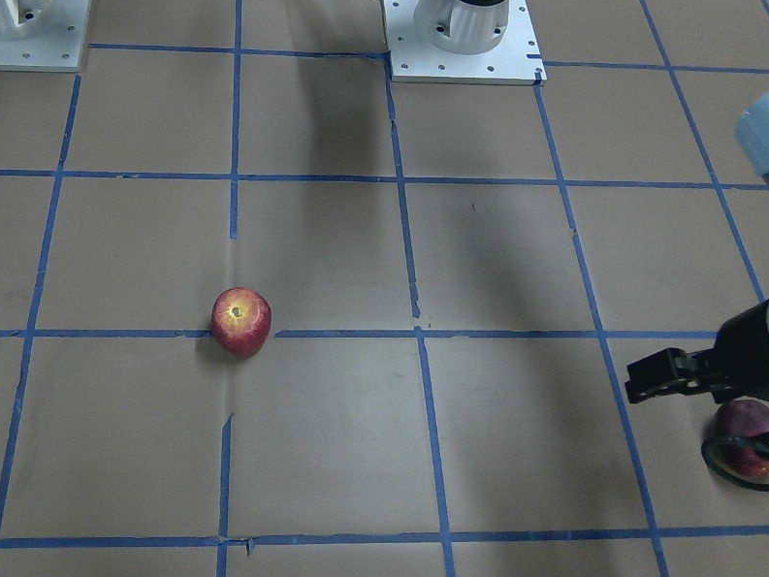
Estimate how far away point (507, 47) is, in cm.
110.1
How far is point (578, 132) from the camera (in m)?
1.039
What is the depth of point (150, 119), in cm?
101.6
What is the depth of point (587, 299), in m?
0.900
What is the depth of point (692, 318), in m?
0.897
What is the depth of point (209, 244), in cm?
91.4
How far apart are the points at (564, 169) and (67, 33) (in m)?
0.802
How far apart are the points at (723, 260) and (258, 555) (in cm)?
74.2
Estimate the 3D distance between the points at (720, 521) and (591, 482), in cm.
14.9
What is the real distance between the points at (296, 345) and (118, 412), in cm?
22.8
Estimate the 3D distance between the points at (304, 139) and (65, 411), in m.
0.503
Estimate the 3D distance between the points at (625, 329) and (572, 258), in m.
0.115
